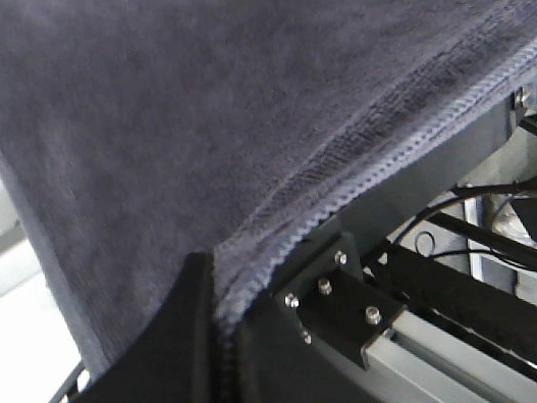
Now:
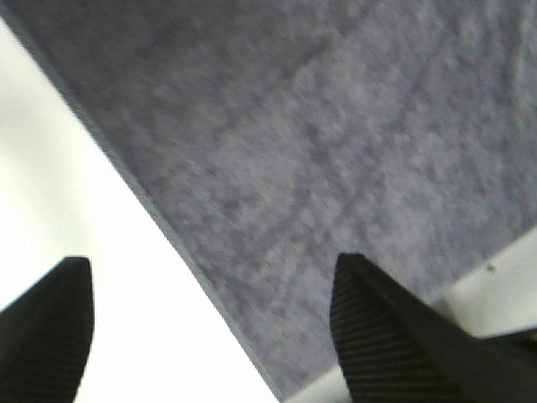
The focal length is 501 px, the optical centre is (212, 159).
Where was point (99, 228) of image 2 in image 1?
out of view
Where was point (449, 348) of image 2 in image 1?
on the gripper
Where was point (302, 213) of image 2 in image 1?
out of view
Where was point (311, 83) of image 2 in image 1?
out of view
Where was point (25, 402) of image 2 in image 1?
on the gripper
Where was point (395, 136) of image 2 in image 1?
out of view
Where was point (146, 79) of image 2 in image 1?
out of view
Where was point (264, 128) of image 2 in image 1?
out of view
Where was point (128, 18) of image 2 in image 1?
out of view
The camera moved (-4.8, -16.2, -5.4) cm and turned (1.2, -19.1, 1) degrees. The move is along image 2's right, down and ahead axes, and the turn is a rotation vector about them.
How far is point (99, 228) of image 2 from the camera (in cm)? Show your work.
Same point in image 1: out of view, so can't triangulate
Depth ≈ 25.7 cm
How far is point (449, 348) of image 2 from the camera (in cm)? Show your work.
Same point in image 1: it moves with the camera, so can't triangulate
Depth ≈ 7.9 cm
